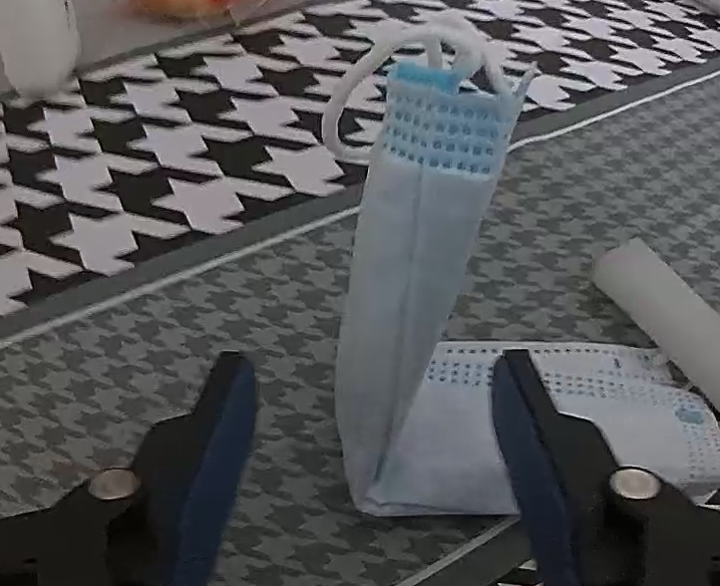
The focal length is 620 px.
Which of these is closer to the viewer: the point at (3, 413) or the point at (456, 208)? Tell me briefly.
The point at (456, 208).

Looking at this photo, is the point at (258, 86) farther from the camera than the point at (708, 381)? Write 1 for yes and 0 for no.
1

Are the camera and the point at (184, 369) separated by more than 200 mm? Write 1 for yes and 0 for no.
0

